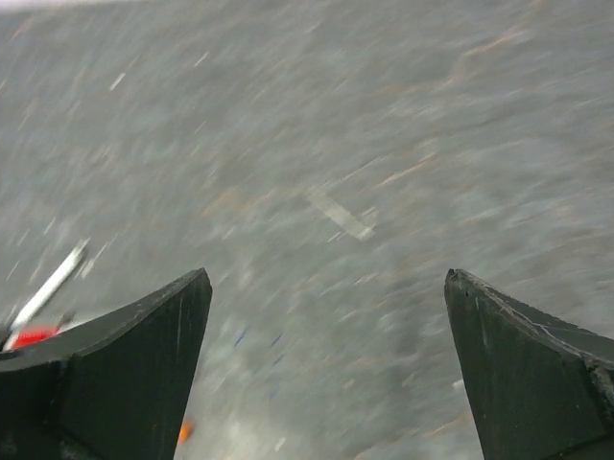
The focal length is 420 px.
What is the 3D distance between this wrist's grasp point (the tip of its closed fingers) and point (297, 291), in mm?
167

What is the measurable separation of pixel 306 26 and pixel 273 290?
297mm

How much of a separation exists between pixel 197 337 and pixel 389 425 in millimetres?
175

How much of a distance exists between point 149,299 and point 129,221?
0.944ft

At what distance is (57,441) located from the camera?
0.229 feet

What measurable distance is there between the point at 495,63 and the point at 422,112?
8.6 centimetres

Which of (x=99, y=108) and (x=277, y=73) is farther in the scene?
(x=99, y=108)

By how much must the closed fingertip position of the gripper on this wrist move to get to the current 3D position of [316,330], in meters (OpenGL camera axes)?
(0.000, -0.055, -0.148)

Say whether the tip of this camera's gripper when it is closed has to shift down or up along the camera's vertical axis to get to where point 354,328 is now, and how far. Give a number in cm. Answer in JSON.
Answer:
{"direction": "down", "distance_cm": 5.2}

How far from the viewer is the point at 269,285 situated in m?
0.321

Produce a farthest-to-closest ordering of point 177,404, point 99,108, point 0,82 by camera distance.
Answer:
point 0,82, point 99,108, point 177,404

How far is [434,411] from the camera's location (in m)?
0.257

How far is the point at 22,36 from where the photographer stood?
551 millimetres

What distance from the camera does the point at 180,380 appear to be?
0.123 m

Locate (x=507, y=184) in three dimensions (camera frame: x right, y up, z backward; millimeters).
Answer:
(157, 36, -315)

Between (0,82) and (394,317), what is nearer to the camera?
(394,317)

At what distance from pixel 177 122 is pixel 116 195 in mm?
94

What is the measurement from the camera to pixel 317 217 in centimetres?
33.9

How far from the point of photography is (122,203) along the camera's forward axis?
39.0 centimetres

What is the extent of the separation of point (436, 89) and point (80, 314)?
0.361 metres

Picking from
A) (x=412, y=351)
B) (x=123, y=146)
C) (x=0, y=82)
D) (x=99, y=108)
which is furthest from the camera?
(x=0, y=82)

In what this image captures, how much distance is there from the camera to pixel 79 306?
349 millimetres

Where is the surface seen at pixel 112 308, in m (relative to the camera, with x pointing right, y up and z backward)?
(-0.156, -0.063, -0.342)

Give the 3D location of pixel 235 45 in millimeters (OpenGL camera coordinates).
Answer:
(-77, 202, -457)

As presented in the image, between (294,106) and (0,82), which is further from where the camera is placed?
(0,82)

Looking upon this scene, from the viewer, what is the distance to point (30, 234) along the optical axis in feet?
1.302

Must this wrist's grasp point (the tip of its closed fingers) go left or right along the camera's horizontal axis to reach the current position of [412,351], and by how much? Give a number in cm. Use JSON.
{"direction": "right", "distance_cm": 6.4}
